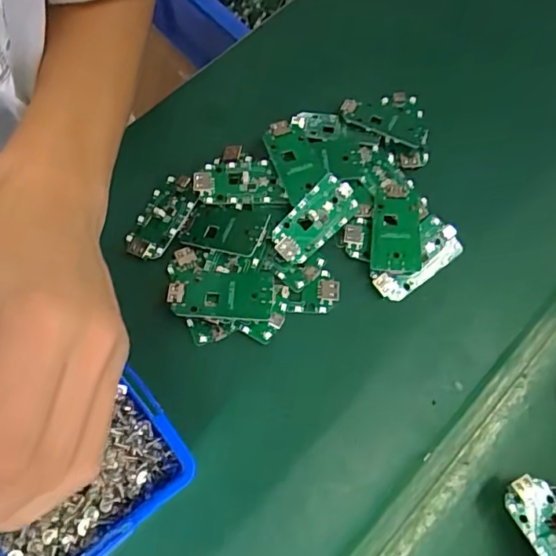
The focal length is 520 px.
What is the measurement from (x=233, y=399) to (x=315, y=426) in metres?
0.05

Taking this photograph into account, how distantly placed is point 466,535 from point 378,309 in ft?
0.46

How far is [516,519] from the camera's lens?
0.28 m

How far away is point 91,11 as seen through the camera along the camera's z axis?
0.29 meters

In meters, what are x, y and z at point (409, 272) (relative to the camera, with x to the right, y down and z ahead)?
(0.084, -0.004, 0.328)

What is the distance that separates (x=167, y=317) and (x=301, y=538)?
0.15 meters

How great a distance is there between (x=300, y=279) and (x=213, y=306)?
0.197ft

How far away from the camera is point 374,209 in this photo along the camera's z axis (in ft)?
1.14

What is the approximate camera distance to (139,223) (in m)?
0.34

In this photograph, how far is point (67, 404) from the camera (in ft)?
0.55

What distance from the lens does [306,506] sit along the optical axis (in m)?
0.29

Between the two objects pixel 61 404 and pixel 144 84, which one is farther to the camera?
pixel 144 84

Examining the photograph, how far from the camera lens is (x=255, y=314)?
11.90 inches

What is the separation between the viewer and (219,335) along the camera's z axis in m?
0.32

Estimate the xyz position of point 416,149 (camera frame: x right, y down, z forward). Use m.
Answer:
(0.098, -0.091, 0.364)

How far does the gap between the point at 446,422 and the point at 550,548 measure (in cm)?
8.0

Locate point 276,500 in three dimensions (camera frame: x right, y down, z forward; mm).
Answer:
(-1, 125, 289)

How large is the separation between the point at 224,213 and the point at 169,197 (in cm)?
4.5

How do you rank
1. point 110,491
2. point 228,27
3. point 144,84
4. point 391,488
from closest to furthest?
1. point 110,491
2. point 391,488
3. point 228,27
4. point 144,84

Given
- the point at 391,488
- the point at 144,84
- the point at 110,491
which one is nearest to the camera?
the point at 110,491

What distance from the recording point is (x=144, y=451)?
0.877ft

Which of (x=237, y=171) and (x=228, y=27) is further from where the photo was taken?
(x=228, y=27)

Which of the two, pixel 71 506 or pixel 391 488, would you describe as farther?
pixel 391 488
